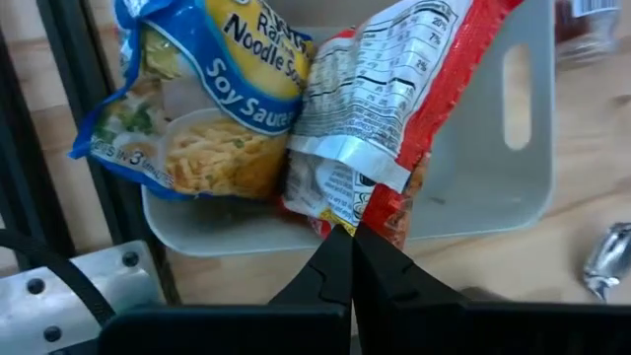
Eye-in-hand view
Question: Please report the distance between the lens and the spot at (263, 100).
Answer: 0.142 m

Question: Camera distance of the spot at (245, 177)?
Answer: 0.154 m

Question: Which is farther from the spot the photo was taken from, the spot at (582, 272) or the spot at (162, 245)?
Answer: The spot at (582, 272)

